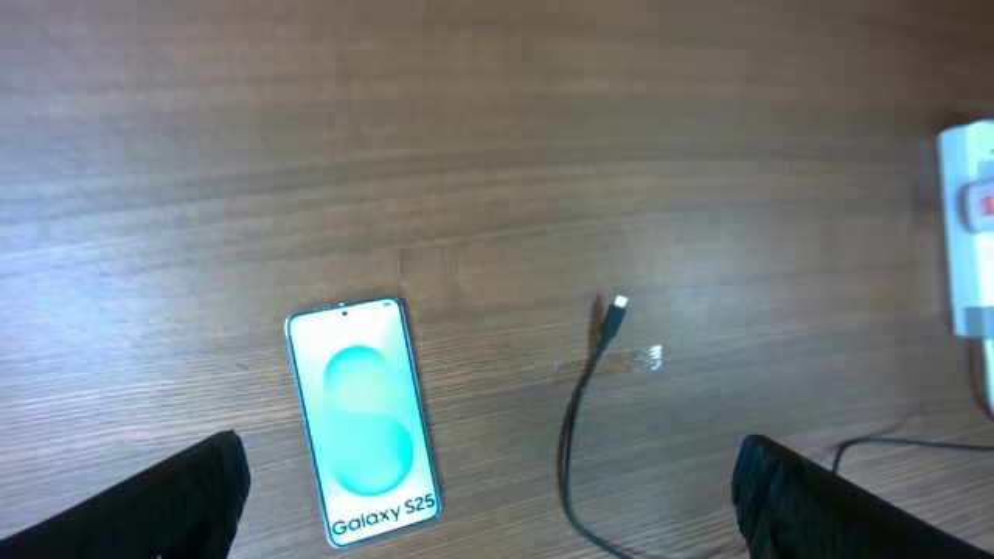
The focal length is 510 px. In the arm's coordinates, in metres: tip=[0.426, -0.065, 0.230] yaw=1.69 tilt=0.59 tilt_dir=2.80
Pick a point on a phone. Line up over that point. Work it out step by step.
Phone: at (347, 339)
Going straight down, the gripper lands at: (390, 357)
Error right in the image ≈ -0.026 m
Error up in the image ≈ 0.011 m
Image right, in the arm's axes = (cos(yaw), sin(yaw)) = (cos(1.69), sin(1.69)) = (-0.119, 0.993)
Image up, in the arm's axes = (-sin(yaw), cos(yaw)) = (-0.993, -0.119)
Move = error right · image right + error up · image up = -0.026 · (-0.119, 0.993) + 0.011 · (-0.993, -0.119) = (-0.008, -0.027) m
Target = tip + move = (0.426, -0.065) + (-0.008, -0.027) = (0.418, -0.092) m
Length of the move = √((-0.008)² + (-0.027)²) = 0.028 m
Lined up already (within 0.02 m)? 0.028 ≥ 0.02, so no
